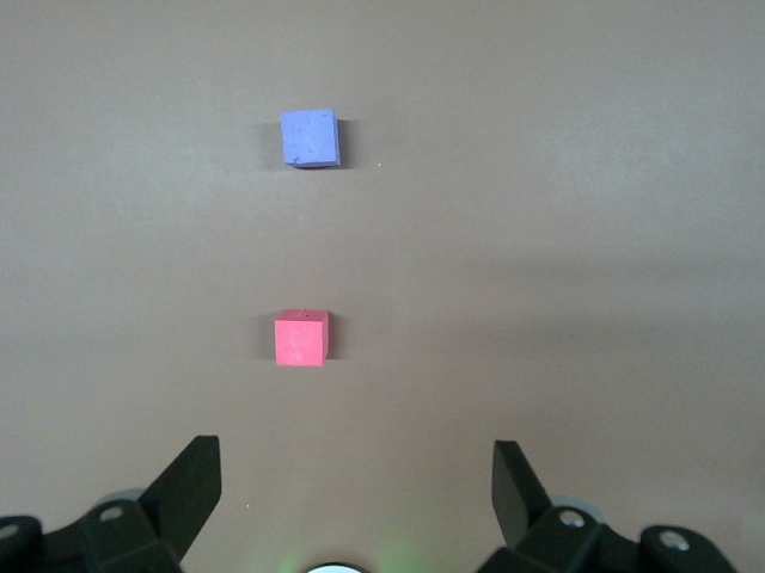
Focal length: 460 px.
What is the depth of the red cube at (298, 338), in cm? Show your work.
Actual span ≈ 6.9 cm
Endpoints: (274, 338), (329, 338)
Span in pixels = 329 − 274 = 55 px
Distance = focal length × actual span / span in pixels = 460 × 6.9 / 55 = 57.7 cm
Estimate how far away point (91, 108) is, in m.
0.586
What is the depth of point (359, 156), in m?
0.599
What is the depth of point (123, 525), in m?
0.101
